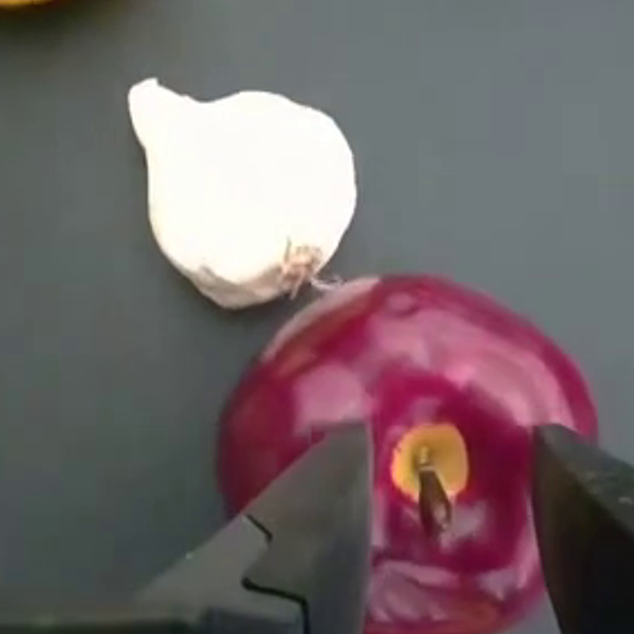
Could you tell me whether the garlic would fit into a gap 0.093 meters wide?
A. Yes
B. No

A. Yes

